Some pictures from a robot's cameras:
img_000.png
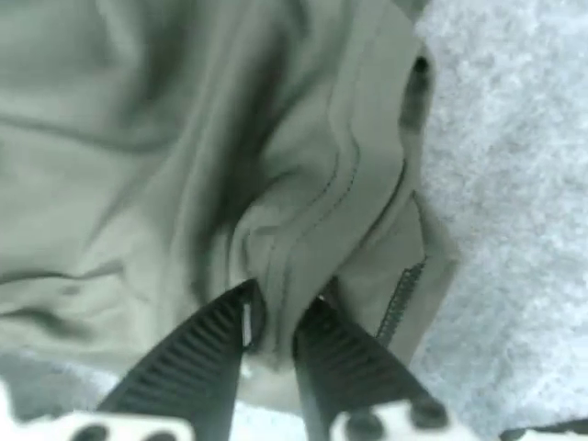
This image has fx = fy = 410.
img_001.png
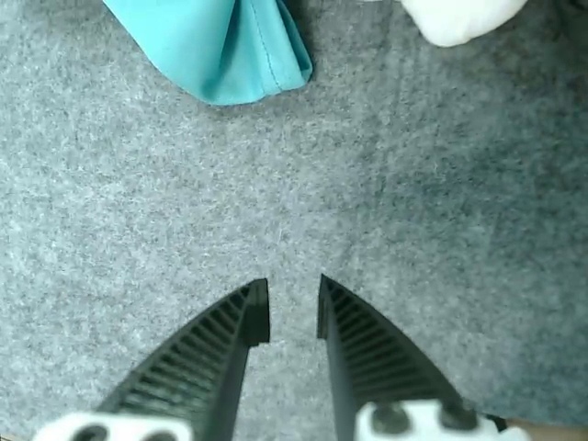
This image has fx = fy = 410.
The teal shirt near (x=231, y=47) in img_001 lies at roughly 6.6in from the camera.
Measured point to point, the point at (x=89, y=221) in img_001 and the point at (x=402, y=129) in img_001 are 6.0in apart.
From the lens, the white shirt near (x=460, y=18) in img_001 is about 5.3in away.
